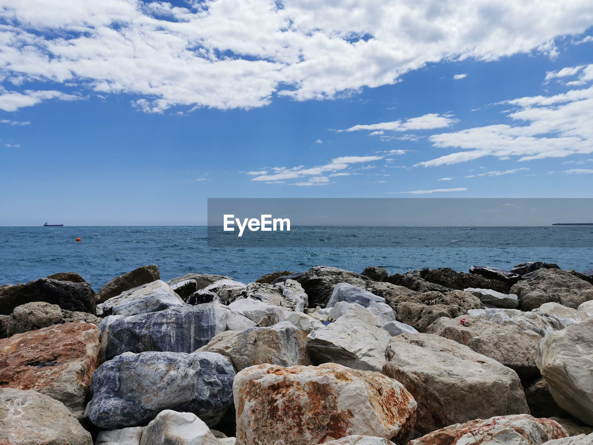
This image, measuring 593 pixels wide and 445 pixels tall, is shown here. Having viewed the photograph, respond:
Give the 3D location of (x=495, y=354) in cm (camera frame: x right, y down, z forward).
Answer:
(188, 125, 396)

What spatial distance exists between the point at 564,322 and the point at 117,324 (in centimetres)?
583

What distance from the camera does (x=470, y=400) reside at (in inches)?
118

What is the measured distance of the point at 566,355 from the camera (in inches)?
119

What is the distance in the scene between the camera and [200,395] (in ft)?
10.6

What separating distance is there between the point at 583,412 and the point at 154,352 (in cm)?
325

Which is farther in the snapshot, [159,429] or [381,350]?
[381,350]

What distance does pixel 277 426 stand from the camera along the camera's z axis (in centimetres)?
251

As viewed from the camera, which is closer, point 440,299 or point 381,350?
point 381,350

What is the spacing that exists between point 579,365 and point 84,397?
3717mm

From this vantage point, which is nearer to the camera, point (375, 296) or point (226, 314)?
point (226, 314)

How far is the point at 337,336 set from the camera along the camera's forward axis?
406cm

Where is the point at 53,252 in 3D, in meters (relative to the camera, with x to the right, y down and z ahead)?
(-15.72, 1.96, 27.19)

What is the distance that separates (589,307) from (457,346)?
16.1 feet

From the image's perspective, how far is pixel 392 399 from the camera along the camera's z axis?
274cm

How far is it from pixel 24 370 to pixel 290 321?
2.76 metres

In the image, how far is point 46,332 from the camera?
411 centimetres

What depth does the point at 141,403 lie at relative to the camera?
3.13m

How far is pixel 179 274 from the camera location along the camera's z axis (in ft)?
60.6

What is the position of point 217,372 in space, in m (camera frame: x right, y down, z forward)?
(-0.65, 1.24, 3.46)

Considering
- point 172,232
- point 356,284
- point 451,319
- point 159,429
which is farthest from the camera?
point 172,232

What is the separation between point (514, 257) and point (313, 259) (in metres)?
15.8

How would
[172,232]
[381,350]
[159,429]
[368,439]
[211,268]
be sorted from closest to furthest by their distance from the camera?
[368,439] < [159,429] < [381,350] < [211,268] < [172,232]
